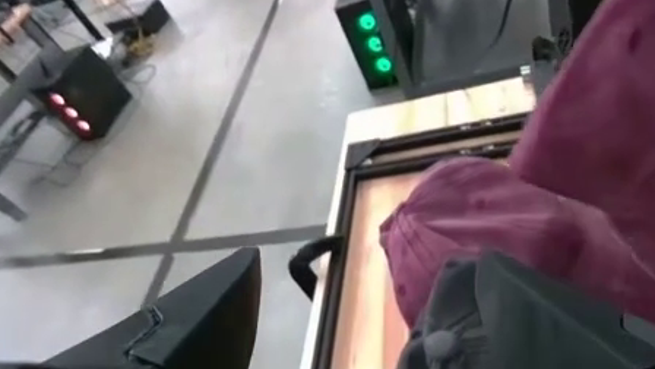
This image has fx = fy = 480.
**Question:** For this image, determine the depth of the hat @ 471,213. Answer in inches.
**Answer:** 15.4 inches

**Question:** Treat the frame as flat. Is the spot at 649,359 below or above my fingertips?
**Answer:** Below

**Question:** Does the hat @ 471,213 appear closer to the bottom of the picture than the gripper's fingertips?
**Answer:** No

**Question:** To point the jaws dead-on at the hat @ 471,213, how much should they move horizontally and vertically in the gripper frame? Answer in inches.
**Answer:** Right 4.1 inches, then down 3.6 inches

